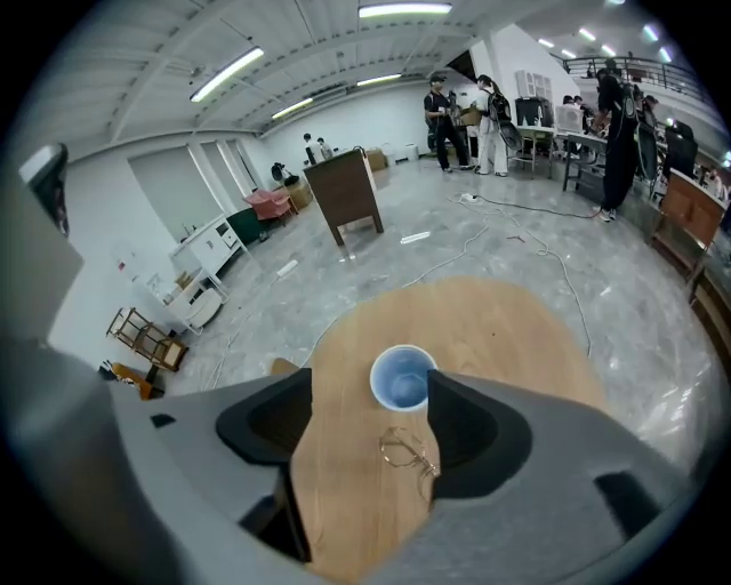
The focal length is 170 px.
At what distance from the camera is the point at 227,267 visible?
7.998 ft

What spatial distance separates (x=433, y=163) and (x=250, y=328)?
4927 mm

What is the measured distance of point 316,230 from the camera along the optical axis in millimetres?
2200

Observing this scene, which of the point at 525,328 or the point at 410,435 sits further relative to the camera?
the point at 525,328

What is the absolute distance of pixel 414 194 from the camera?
215.0 cm

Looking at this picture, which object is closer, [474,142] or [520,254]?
[520,254]

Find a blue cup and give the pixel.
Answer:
(402,378)

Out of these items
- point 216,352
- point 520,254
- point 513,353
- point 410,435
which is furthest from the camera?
point 216,352

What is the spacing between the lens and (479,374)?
0.210 m

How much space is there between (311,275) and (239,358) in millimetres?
830

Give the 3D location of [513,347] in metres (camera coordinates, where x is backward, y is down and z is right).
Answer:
(-0.215, 0.099, 0.229)

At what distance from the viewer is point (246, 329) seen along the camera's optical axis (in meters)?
1.143

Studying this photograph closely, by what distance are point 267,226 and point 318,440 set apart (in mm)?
4119

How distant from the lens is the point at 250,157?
3.574 meters

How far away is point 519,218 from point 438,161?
3845 millimetres

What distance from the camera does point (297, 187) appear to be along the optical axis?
354.4 centimetres

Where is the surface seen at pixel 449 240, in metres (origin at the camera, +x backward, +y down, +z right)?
(-1.203, -0.341, 0.609)

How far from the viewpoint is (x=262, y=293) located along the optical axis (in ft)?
4.765
